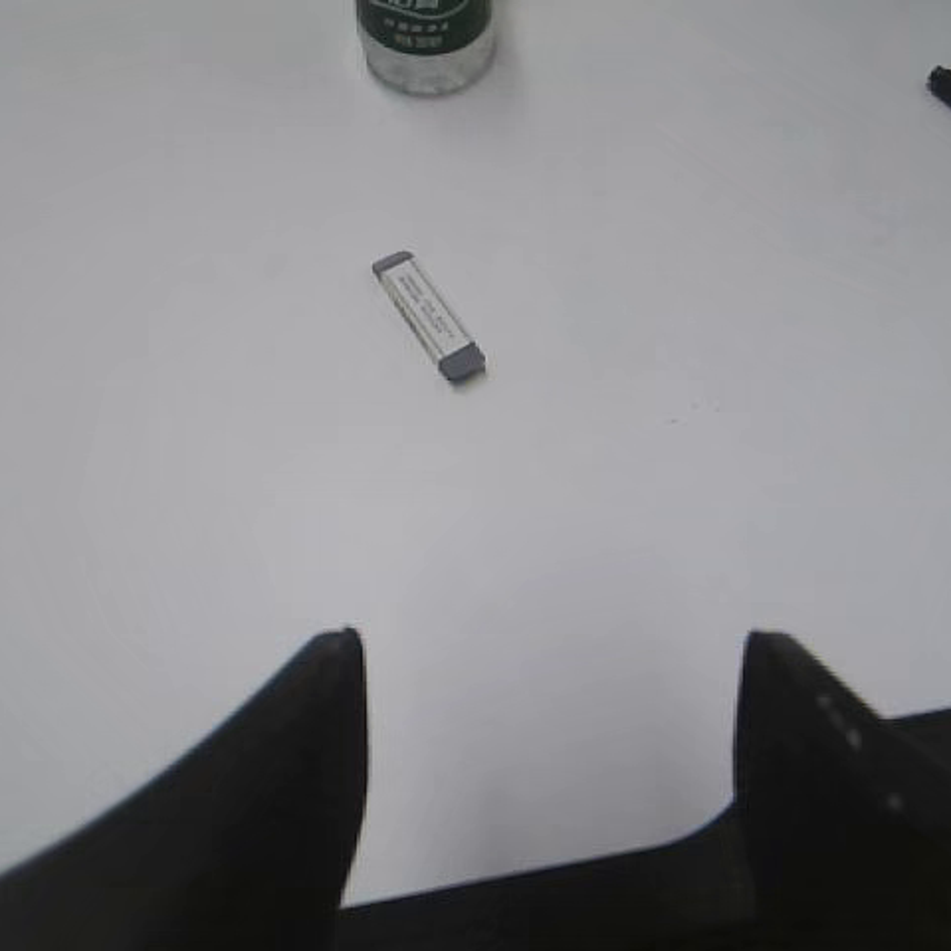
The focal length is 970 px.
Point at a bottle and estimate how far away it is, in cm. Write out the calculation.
Position in the image: (430, 48)
Edges: (365, 47), (492, 47)
Size in the image = 492 - 365 = 127 px
Actual size ≈ 5.4 cm
Distance = focal length × actual size / size in the image = 970 × 5.4 / 127 = 41.2 cm
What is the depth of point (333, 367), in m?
0.367
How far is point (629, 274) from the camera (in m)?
0.392
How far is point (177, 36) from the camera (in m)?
0.437
